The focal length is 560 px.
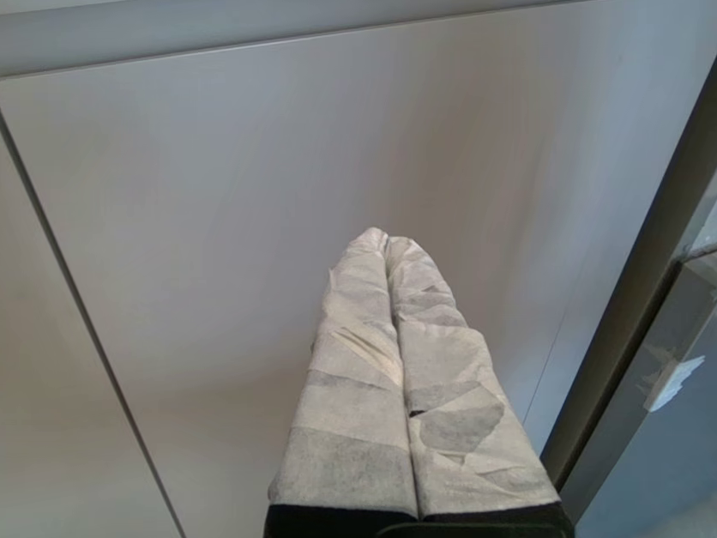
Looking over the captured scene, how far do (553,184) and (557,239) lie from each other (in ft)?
0.238

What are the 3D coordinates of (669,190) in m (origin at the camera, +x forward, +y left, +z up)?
(0.574, -0.306, 0.078)

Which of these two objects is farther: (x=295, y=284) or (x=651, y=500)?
(x=651, y=500)

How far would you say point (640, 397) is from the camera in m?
0.683

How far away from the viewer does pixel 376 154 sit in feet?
1.200

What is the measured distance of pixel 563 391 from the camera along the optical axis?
0.750m

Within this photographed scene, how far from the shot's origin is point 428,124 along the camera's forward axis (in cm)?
37.0

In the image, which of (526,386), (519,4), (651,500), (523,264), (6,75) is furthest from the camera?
(651,500)

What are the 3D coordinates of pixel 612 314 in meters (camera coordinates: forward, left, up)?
(0.685, -0.300, -0.054)

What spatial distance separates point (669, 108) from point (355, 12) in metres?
0.300

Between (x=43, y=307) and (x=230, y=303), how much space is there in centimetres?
11.7

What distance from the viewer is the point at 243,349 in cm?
42.7

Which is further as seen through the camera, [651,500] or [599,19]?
[651,500]

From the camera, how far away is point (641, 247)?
24.39 inches

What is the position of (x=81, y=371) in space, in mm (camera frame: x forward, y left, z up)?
(372, 189, -69)

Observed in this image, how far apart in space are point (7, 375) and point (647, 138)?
0.515 m

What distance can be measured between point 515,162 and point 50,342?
0.347 m

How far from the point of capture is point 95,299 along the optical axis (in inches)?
13.47

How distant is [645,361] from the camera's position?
2.185 feet

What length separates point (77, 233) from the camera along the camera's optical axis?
310mm

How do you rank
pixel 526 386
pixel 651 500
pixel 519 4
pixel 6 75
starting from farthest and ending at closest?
1. pixel 651 500
2. pixel 526 386
3. pixel 519 4
4. pixel 6 75

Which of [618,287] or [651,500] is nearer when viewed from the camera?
[618,287]

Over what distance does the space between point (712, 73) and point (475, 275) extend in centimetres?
26.8
